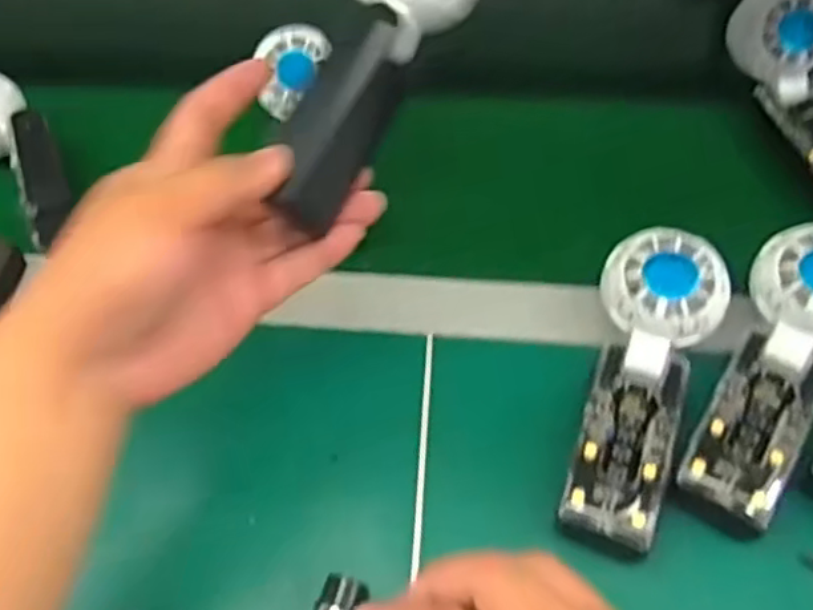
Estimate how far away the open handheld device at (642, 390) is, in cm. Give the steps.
Edge pixels: (684, 231), (586, 535)
Actual size ≈ 16.3 cm
Size in pixels = √((684 - 586)² + (535 - 231)²) = 319 px
Focal length ≈ 800 px
Distance = focal length · actual size / size in pixels = 800 · 16.3 / 319 = 40.9 cm
